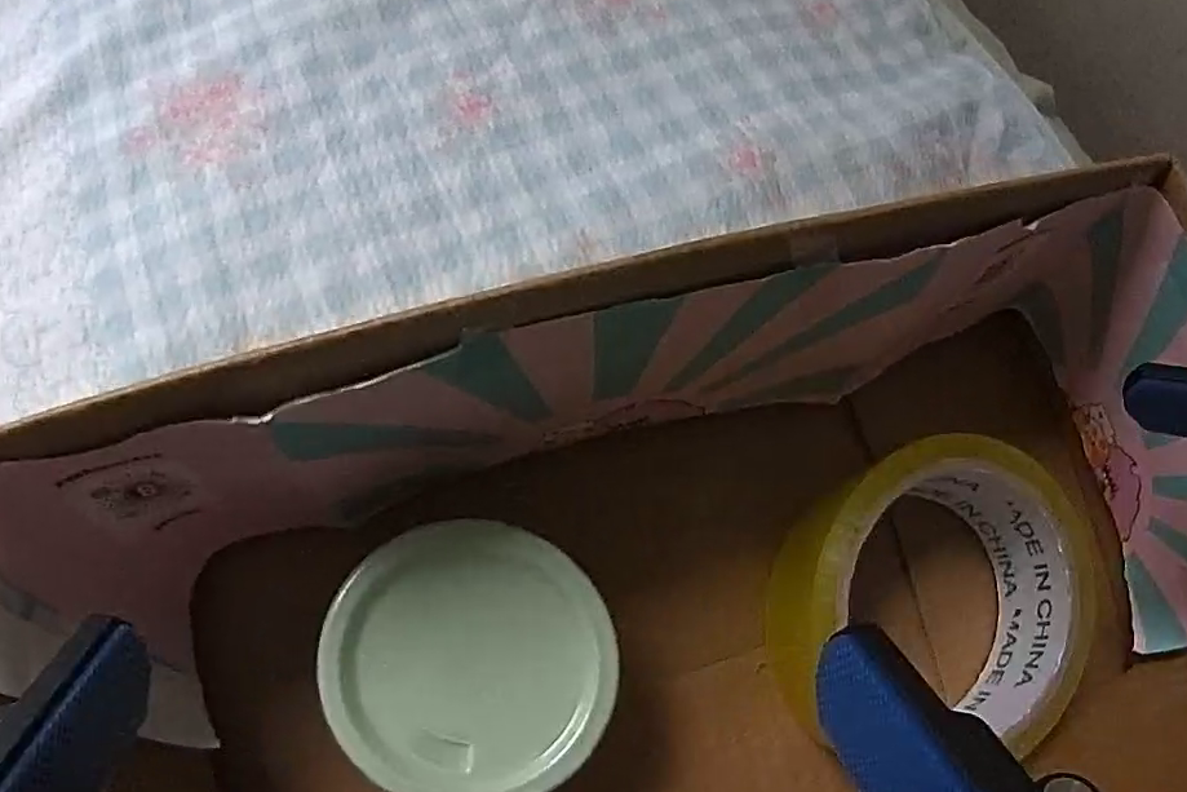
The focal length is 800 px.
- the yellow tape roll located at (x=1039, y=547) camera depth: 192 mm
